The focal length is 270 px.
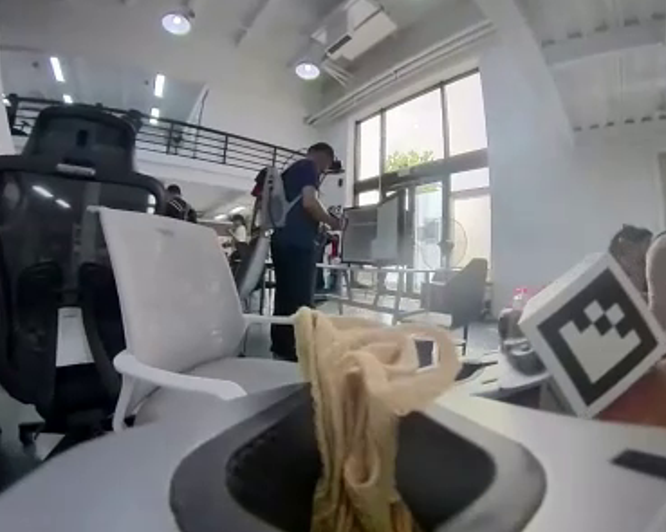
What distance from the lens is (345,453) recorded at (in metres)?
0.083

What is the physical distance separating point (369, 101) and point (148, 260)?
6.002m

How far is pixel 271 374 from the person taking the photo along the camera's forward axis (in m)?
0.765

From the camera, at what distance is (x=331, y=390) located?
87mm

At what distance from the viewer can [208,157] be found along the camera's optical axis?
17.386 ft

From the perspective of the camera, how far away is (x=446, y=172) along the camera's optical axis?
4527 mm

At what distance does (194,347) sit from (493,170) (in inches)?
169.26

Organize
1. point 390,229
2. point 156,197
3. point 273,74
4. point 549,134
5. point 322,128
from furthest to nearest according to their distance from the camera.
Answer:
point 322,128
point 273,74
point 549,134
point 390,229
point 156,197

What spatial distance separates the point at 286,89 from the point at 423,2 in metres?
3.618

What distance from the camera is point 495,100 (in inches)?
133.09

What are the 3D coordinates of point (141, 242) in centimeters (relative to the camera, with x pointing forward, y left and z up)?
(58.9, 46.5, 5.2)

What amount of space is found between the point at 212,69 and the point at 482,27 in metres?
5.358

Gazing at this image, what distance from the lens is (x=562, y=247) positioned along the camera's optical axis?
9.474 feet

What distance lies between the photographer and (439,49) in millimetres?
3736

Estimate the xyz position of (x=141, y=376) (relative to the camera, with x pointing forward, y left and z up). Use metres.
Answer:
(0.388, 0.316, -0.185)

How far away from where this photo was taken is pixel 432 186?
4.801 meters

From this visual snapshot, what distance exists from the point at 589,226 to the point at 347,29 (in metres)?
4.708

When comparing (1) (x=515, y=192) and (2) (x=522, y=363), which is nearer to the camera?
(2) (x=522, y=363)

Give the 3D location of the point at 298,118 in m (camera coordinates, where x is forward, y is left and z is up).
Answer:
(6.190, 0.871, 3.658)

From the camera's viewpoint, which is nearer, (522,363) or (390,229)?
(522,363)

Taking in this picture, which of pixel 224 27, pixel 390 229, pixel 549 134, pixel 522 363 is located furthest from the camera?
pixel 224 27

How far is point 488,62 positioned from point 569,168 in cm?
222.5

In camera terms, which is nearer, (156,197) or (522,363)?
(522,363)
